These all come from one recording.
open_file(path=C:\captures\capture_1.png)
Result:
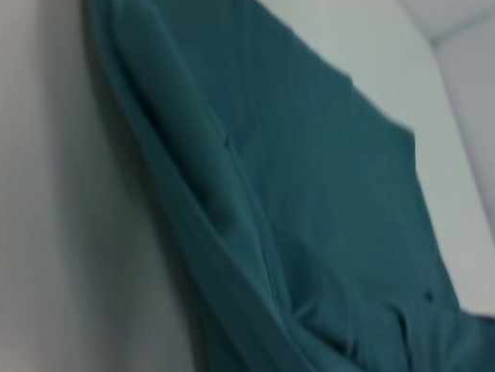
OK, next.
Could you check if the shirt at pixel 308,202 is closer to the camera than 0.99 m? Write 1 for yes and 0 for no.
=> 1
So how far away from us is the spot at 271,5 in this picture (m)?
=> 0.545 m
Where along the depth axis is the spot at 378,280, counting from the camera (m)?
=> 0.488 m
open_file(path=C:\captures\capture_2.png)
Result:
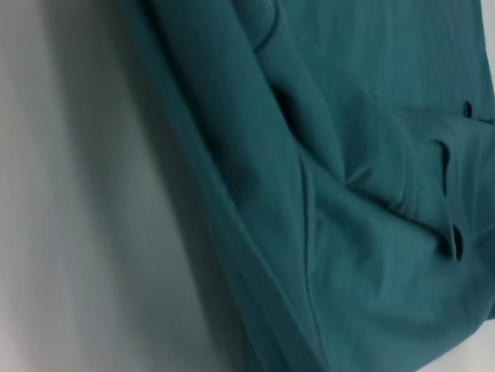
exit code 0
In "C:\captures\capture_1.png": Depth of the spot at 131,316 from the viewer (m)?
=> 0.253 m
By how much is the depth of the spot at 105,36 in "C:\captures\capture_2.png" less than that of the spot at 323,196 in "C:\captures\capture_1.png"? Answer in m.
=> 0.252 m
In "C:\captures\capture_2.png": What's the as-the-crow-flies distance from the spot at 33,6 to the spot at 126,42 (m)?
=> 0.040 m
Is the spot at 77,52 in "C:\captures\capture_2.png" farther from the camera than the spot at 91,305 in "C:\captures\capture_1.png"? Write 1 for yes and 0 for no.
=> 0
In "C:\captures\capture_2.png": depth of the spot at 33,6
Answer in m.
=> 0.190 m
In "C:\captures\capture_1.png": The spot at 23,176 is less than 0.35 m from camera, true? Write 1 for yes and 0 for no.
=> 1
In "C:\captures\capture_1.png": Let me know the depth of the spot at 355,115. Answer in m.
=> 0.612 m
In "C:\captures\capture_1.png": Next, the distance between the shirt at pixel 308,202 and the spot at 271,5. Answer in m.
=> 0.209 m
